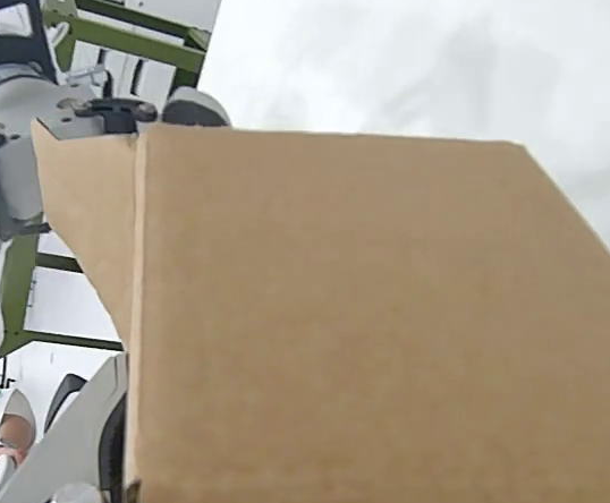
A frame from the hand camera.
d(point <586, 438>, point <281, 179>) (centimetres) ... 6.0
true distance point <532, 327> to point <609, 374> (centimetres) ... 1.1
point <586, 438> z distance from camera (centimetres) ... 7.0
